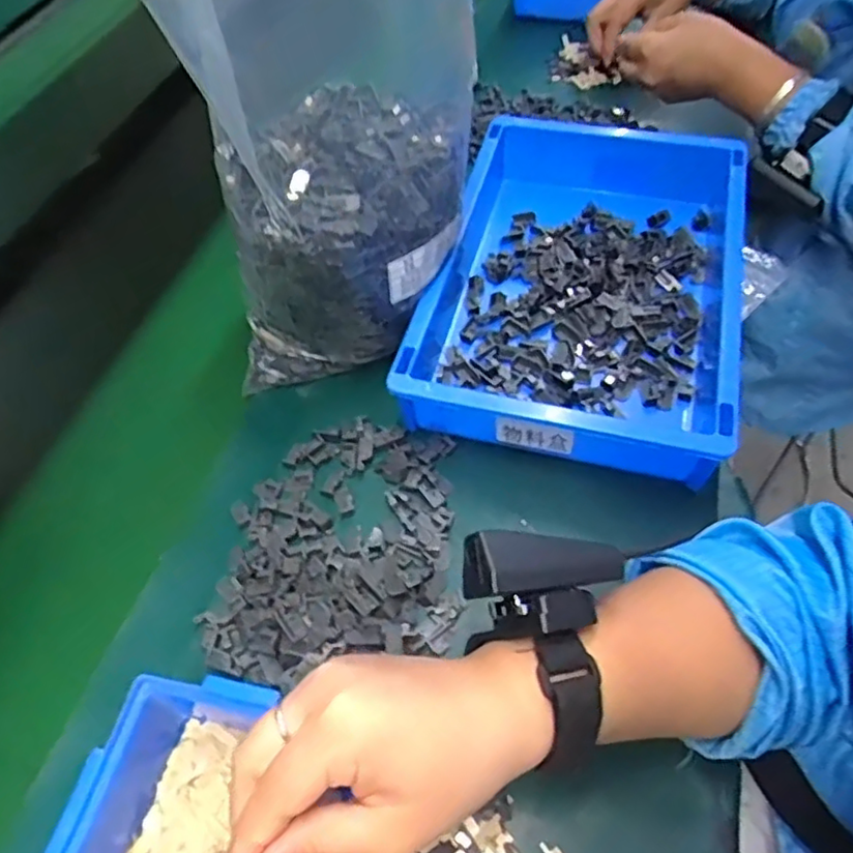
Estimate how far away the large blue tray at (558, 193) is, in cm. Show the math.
Endpoints: (574, 123), (574, 462)
Physical size ≈ 26.1 cm
Size in the image = 462 - 123 = 339 px
Focal length ≈ 660 px
Depth = focal length × physical size / size in the image = 660 × 26.1 / 339 = 50.8 cm
